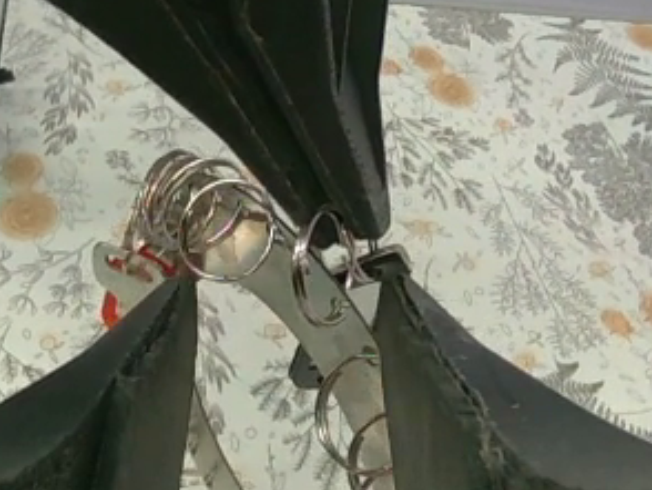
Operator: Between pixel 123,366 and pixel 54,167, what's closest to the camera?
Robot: Pixel 123,366
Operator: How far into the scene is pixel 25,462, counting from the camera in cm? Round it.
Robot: 7cm
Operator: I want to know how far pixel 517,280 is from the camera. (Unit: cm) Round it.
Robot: 61cm
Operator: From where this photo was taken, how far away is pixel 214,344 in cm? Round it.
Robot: 53cm
